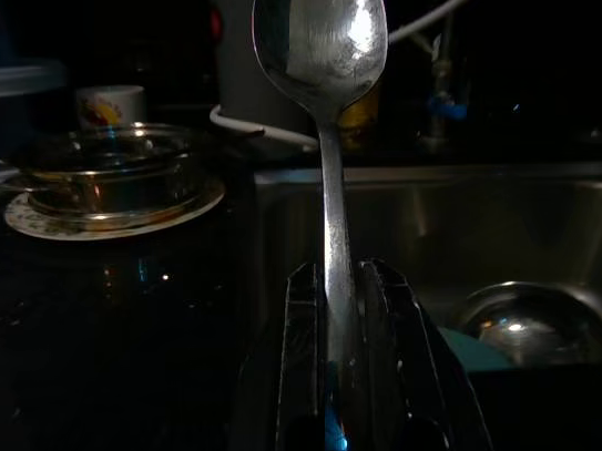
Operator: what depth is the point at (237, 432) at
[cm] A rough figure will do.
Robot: 6 cm
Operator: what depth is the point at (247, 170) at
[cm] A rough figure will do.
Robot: 57 cm
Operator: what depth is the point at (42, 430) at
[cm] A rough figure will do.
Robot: 19 cm
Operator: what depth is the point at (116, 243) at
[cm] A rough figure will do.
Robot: 36 cm
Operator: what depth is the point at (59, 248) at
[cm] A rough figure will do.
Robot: 35 cm
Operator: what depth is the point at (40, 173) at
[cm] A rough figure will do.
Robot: 36 cm
